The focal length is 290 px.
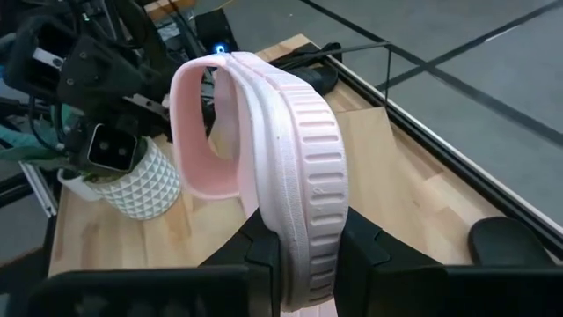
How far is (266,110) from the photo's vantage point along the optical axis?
0.278ft

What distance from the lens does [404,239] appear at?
385 millimetres

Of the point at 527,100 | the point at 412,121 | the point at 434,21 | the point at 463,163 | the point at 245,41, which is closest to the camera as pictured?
the point at 463,163

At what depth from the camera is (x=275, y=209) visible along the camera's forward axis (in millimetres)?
77

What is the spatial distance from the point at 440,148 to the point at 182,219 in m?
0.490

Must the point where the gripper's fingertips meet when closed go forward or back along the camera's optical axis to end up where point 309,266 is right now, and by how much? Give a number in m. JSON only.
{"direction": "back", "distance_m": 0.029}

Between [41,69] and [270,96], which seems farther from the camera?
[41,69]

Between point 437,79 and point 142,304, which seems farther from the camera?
point 437,79

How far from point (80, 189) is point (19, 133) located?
0.491ft

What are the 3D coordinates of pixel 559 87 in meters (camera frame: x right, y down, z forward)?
(1.647, -0.405, 1.671)

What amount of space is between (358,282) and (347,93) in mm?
655

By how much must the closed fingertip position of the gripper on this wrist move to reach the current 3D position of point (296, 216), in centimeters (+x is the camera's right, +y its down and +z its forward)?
(-0.6, -0.3, -3.3)

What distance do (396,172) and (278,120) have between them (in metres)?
0.420

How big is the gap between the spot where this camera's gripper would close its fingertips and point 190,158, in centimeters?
8.7

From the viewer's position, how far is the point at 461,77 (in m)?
1.908

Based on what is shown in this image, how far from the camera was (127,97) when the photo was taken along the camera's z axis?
0.265 m

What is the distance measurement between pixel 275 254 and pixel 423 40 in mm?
2691

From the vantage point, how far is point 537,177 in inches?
52.79

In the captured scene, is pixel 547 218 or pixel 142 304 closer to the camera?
pixel 142 304

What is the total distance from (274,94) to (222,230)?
0.456 m

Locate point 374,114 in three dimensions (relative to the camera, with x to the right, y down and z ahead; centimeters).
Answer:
(18.2, -8.2, 55.1)

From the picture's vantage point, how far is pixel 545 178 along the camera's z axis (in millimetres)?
1330

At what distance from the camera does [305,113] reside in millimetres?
84

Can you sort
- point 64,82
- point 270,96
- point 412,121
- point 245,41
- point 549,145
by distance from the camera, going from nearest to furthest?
point 270,96
point 64,82
point 412,121
point 549,145
point 245,41

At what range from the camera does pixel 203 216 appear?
1.760ft

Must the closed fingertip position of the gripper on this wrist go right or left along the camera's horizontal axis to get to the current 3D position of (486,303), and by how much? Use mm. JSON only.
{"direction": "right", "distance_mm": 16}

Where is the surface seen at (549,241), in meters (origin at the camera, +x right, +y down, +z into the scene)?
(0.351, 0.110, 0.370)
